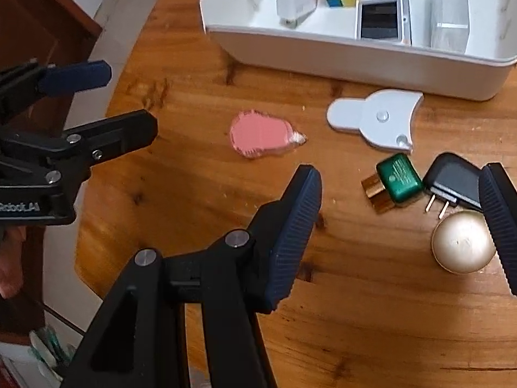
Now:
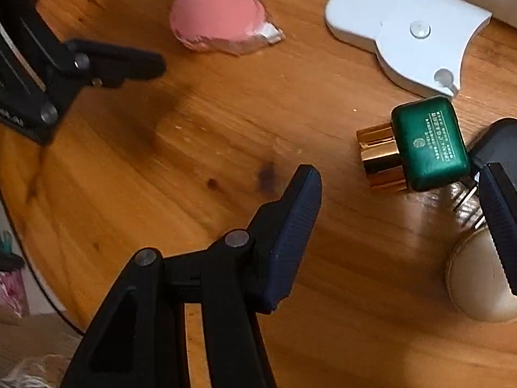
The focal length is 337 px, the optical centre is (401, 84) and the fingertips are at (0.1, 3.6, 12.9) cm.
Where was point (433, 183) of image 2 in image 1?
[405, 199]
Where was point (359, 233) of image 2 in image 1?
[376, 238]
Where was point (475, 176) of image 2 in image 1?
[430, 189]
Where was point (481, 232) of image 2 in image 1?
[444, 220]
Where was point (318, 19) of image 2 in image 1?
[323, 122]
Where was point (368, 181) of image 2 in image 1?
[374, 207]
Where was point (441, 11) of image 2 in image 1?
[392, 101]
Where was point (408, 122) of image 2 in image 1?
[384, 170]
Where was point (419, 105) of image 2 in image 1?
[388, 160]
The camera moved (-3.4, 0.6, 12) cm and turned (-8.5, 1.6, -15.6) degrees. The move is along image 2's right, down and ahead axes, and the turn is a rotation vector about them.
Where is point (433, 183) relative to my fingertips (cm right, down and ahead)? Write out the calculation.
Same point in image 1: (405, 199)
Lens distortion: small
Without the rotation = (405, 199) rotated by (8.5, -1.6, 15.6) degrees = (372, 142)
Shift in x = 372 - 433 = -61 px
Pixels from centre = 372 - 401 = -29 px
Depth = (focal length * move right - pixels from centre * move ahead) / shift = (337 * (-3.4) - (-29) * 12) / (-61) = (-1145.8 - (-348)) / (-61) = -797.8 / (-61) = 13.1 cm
Right of the camera ≈ 1.3 cm
Down from the camera ≈ 4.0 cm
Offset = (right, down, depth) - fingertips = (1.3, 4.0, 13.1) - (0.1, 3.6, 12.9) = (1.2, 0.4, 0.2) cm
Between the fingers? yes
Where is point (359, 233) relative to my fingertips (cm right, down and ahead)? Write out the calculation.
Same point in image 1: (376, 238)
Lens distortion: too large to triangulate
Estimated depth ≈ 15.2 cm
Right of the camera ≈ -2.0 cm
Down from the camera ≈ 7.3 cm
Offset = (right, down, depth) - fingertips = (-2.0, 7.3, 15.2) - (0.1, 3.6, 12.9) = (-2.1, 3.7, 2.3) cm
Between the fingers? no
